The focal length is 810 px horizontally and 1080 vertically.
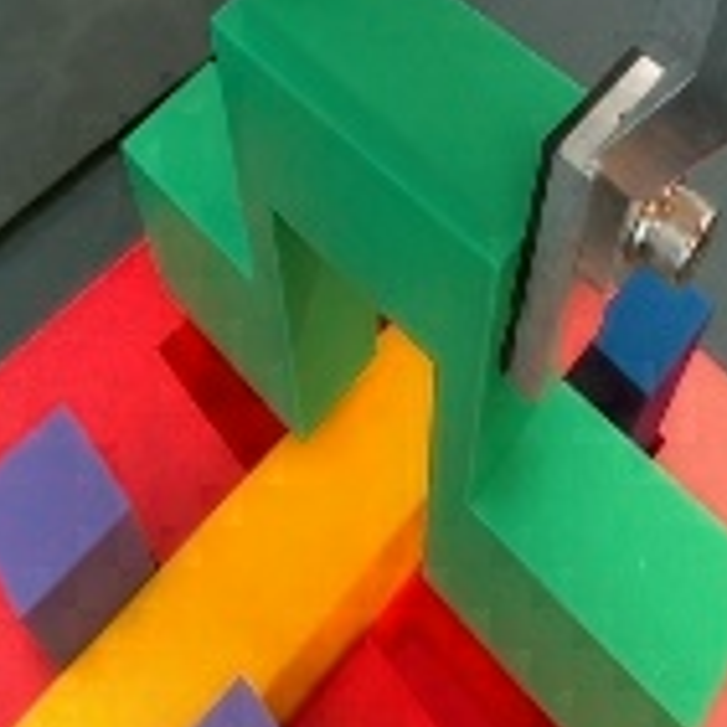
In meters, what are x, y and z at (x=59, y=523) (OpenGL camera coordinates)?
(-0.070, -0.028, -0.184)

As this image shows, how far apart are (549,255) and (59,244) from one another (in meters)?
0.293

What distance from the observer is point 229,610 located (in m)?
0.203

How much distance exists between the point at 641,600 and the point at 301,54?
0.330ft

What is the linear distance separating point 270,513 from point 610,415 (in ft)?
0.301

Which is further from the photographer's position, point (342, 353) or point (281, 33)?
point (342, 353)

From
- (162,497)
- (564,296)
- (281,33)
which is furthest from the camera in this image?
(162,497)

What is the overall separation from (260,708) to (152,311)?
13.8 centimetres

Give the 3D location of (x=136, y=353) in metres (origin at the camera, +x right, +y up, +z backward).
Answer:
(-0.076, 0.003, -0.269)

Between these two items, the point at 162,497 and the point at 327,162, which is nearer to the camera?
the point at 327,162

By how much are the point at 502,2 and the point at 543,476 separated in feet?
1.015

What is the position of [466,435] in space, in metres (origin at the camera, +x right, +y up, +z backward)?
(0.019, -0.010, -0.151)

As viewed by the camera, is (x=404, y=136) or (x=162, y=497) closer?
(x=404, y=136)

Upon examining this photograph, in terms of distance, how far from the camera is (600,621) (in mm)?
156

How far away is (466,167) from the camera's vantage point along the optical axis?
0.418 ft

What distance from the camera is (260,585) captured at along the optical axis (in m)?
0.206

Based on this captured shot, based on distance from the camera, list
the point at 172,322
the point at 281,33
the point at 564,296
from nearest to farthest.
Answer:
the point at 564,296
the point at 281,33
the point at 172,322

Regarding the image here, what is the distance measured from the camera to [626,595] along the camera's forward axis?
0.519ft

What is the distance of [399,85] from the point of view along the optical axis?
0.446ft

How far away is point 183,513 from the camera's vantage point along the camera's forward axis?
0.245 metres

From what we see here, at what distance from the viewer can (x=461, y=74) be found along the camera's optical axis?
13.7cm

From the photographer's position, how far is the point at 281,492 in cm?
21.7

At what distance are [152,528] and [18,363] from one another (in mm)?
68
